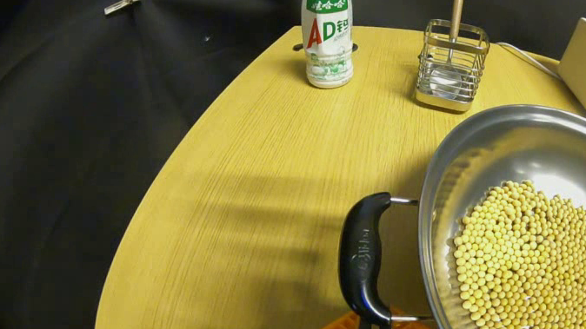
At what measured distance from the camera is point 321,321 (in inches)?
6.31

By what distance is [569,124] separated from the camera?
15.6cm

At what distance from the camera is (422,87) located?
0.292 meters

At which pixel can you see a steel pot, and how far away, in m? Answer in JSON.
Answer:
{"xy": [514, 153], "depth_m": 0.191}

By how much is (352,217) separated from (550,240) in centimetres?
18.1

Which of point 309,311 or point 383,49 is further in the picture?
point 383,49

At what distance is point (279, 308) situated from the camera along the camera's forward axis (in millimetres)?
173

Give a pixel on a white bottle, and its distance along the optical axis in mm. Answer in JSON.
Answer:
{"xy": [327, 23], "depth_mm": 286}

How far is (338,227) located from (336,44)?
240 mm

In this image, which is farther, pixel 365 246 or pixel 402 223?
pixel 402 223

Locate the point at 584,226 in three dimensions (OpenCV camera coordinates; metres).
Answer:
(0.259, 0.061, 0.145)

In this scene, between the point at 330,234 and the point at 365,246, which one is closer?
the point at 365,246

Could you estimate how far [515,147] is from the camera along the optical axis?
18.8 cm

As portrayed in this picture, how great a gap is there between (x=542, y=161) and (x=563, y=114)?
0.058m

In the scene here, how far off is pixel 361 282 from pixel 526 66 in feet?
1.830

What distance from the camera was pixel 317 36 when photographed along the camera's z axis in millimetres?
301

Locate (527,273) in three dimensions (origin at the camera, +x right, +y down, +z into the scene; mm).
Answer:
(168, 93, 140)

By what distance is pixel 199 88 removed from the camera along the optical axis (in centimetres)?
73.0

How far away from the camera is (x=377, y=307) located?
0.111 meters

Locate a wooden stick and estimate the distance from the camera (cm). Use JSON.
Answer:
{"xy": [457, 10], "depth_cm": 26.5}
